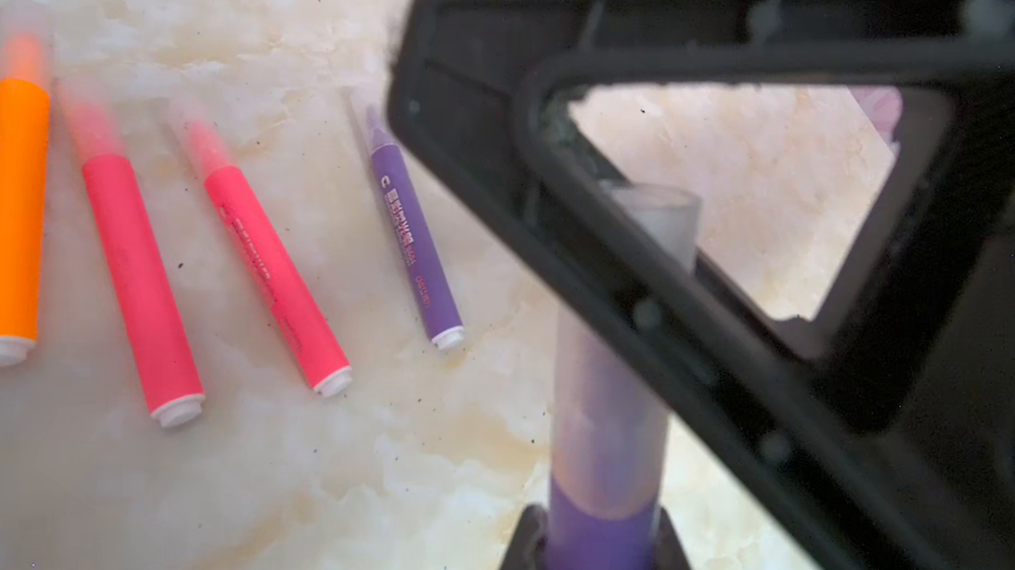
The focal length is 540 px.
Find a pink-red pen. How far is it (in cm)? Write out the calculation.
Location: (285, 294)
Endpoints: (179, 98), (339, 392)
Size in pixels = √((339 − 179)² + (392 − 98)²) = 335 px
Real size ≈ 13.7 cm
Distance from the camera = focal length × real size ÷ size in pixels = 540 × 13.7 ÷ 335 = 22.1 cm
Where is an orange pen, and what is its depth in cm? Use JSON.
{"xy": [8, 246], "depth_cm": 17.8}
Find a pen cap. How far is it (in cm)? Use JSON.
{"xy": [24, 46], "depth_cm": 21.5}
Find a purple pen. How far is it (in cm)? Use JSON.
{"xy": [392, 180], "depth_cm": 26.6}
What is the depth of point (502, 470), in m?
0.244
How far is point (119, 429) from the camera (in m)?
0.182
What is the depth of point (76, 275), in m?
0.193
